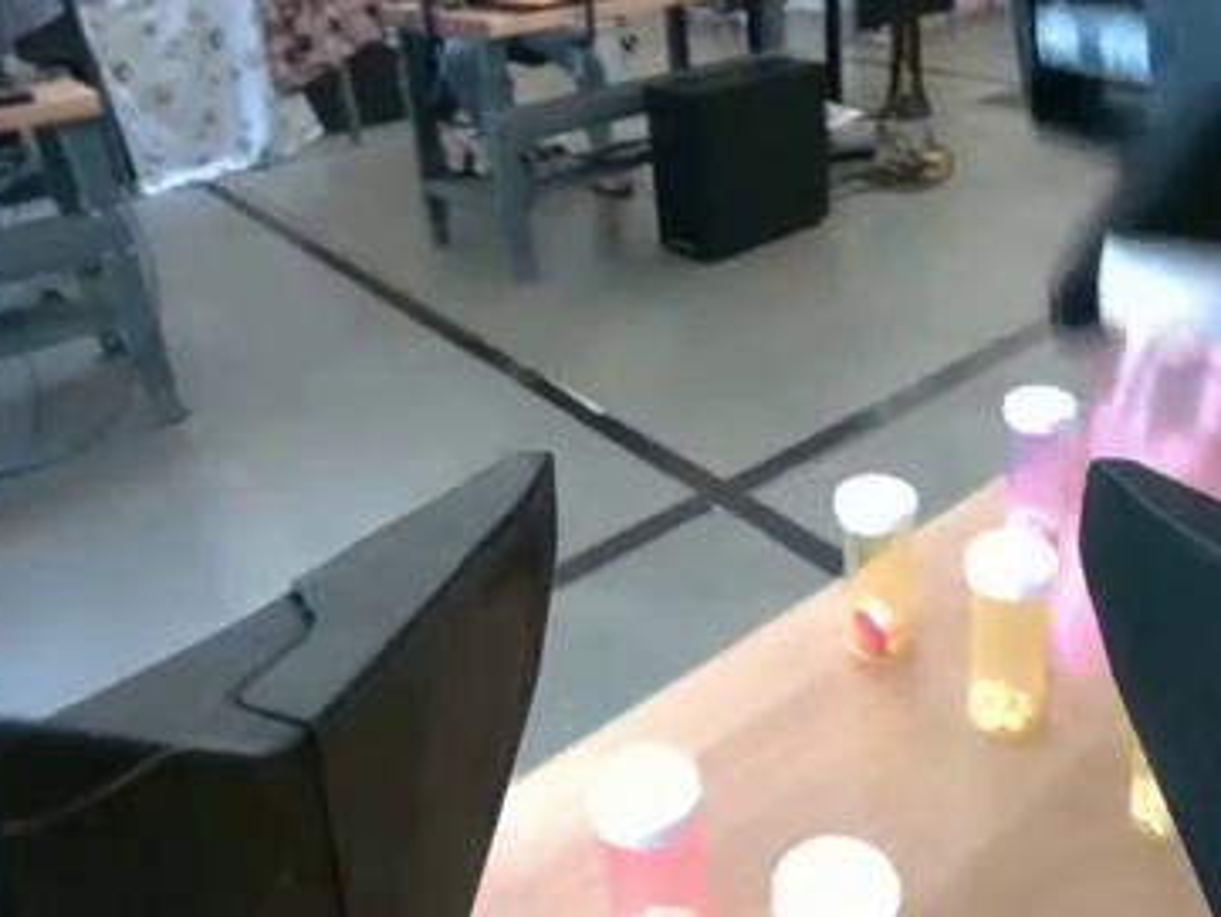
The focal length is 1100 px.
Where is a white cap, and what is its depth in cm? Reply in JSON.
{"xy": [647, 783], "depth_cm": 25.9}
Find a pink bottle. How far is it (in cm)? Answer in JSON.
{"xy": [1165, 424], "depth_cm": 15.7}
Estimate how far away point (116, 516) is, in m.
2.38
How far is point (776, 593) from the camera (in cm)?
200.2
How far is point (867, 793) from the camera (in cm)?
33.0
